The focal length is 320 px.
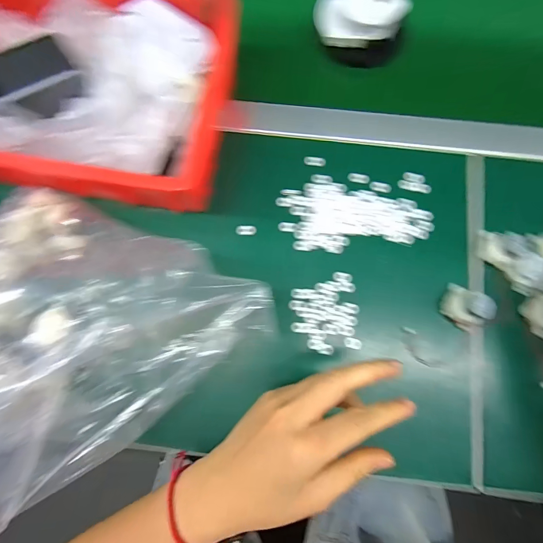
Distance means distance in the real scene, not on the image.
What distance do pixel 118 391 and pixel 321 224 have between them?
0.805ft

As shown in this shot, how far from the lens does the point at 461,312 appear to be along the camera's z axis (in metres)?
0.317

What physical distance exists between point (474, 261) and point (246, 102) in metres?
0.312

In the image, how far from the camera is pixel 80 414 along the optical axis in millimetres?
232

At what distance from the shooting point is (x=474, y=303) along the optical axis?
0.312 m

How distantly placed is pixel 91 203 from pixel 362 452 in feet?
1.105

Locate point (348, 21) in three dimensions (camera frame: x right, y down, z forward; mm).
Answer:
(86, -279, 360)

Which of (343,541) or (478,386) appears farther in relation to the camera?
(478,386)

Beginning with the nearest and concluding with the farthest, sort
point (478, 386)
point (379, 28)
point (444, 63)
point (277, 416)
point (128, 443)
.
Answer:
point (277, 416), point (128, 443), point (478, 386), point (379, 28), point (444, 63)

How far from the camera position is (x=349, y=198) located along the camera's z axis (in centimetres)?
35.5

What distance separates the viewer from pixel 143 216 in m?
0.348

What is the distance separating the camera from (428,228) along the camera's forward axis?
1.147 feet

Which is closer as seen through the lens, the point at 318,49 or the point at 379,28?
the point at 379,28

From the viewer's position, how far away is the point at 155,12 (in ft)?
1.050

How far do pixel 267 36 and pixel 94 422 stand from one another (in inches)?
17.89

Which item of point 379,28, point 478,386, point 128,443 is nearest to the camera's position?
point 128,443

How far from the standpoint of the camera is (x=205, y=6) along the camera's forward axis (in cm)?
31.4

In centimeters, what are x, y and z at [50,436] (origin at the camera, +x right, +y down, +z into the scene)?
(-15.4, 11.5, 22.5)

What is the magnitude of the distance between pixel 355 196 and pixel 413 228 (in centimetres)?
7.0

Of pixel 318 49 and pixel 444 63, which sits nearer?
pixel 318 49

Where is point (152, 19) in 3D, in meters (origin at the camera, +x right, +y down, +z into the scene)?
(-0.119, -0.251, 0.322)

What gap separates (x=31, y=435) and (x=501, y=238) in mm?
436

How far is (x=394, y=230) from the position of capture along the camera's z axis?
35.1 cm
